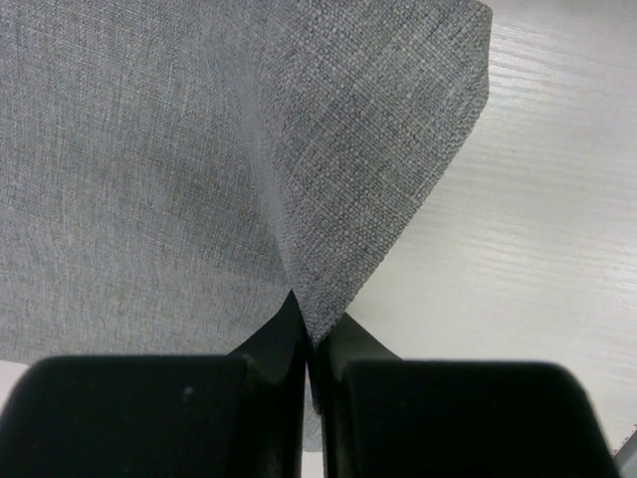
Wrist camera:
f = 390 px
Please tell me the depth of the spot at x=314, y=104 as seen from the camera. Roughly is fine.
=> Around 86 mm
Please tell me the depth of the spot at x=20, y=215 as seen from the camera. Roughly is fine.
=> Around 170 mm
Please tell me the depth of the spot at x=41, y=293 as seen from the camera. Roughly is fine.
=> Around 191 mm
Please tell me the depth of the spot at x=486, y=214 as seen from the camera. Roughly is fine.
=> Around 160 mm
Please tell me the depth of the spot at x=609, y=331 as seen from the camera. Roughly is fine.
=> Around 180 mm
